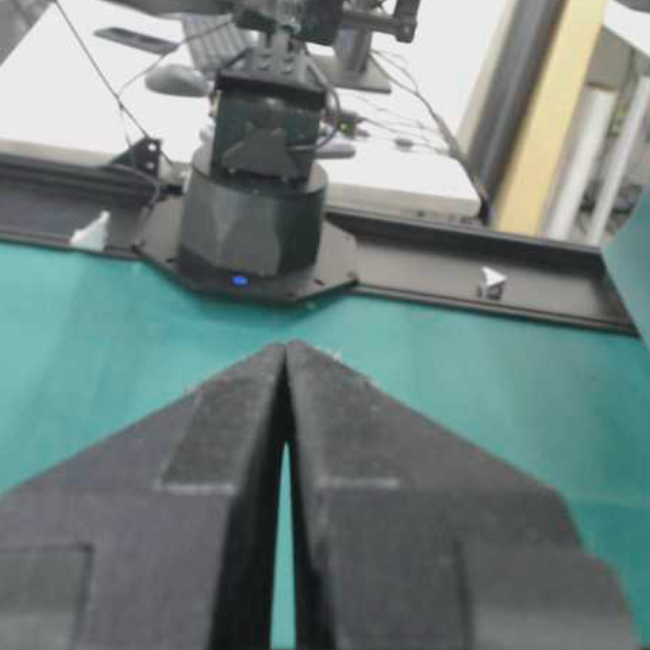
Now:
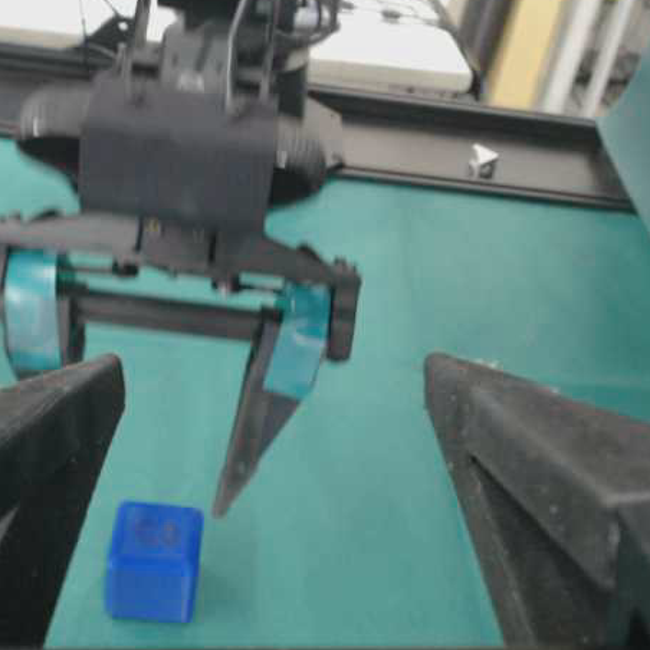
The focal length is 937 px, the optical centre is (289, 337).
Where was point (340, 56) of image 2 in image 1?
[355, 181]
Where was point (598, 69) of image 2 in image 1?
[602, 199]
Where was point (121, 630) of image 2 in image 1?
out of view
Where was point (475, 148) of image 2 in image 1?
[484, 271]
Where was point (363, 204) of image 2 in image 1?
[375, 320]
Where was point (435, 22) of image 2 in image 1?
[445, 151]
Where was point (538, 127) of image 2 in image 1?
[544, 252]
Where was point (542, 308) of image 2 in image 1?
[549, 425]
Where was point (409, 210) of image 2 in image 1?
[419, 327]
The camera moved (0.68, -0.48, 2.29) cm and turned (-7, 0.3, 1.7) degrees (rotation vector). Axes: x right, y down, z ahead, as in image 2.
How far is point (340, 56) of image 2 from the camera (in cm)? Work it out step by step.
Match in image 1: (355, 181)
Lens distortion: small
Corrected for the turn = (355, 181) rotated by (7, -0.3, -1.7) degrees = (345, 58)
Parallax in x = 345 - 340 = 5 px, too small to triangulate
Depth by eye ≈ 96.2 cm
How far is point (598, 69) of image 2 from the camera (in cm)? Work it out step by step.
Match in image 1: (602, 199)
Lens distortion: small
Corrected for the turn = (602, 199) rotated by (7, -0.3, -1.7) degrees = (599, 70)
Parallax in x = 599 - 598 = 1 px, too small to triangulate
Depth by eye ≈ 165.9 cm
